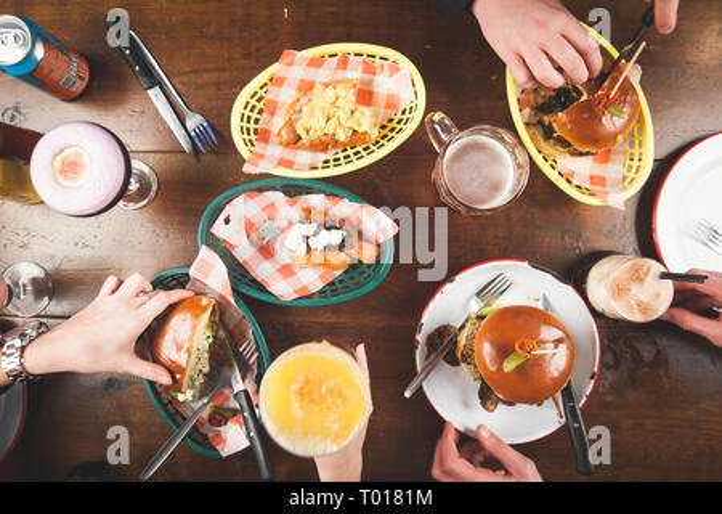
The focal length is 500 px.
the white ceramic plate seen at column 459, row 383 depth estimate (cm): 59.8
the white ceramic plate seen at column 459, row 383 width, estimated (cm): 21.7
est. length of the knife seen at column 573, row 415 (cm): 19.9
breadth of the green plastic basket seen at column 329, row 291 (cm): 16.1
the green plastic basket seen at column 329, row 291 estimated length (cm): 23.8
the yellow plastic basket seen at column 347, row 155 est. width (cm): 16.1
grip width for the knife seen at column 573, row 415 (cm): 1.6
